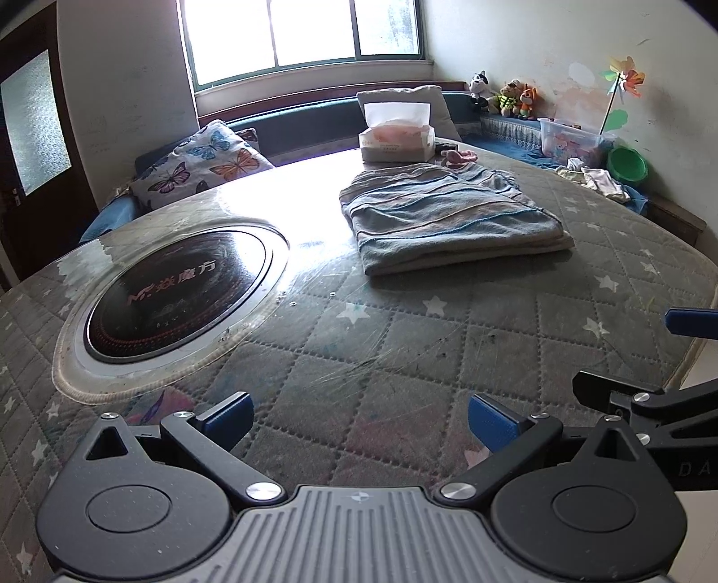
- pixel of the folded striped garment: (449, 220)
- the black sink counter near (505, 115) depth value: no black sink counter visible
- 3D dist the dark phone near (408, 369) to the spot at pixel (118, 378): not in frame
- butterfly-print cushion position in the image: (202, 166)
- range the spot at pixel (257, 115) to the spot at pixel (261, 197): 1627 mm
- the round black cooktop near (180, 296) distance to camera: 295 mm
